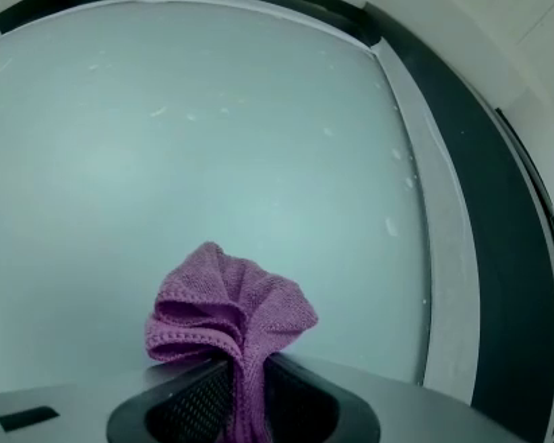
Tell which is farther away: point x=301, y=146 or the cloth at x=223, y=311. Point x=301, y=146 is more distant.
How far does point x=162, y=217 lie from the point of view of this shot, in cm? The camera is 13.0cm from point x=162, y=217.
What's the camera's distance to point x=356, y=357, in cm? About 12.7cm from the camera.
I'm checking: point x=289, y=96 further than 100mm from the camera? Yes.
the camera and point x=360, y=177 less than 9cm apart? No.
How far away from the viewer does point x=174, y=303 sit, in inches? Roughly 3.4in.
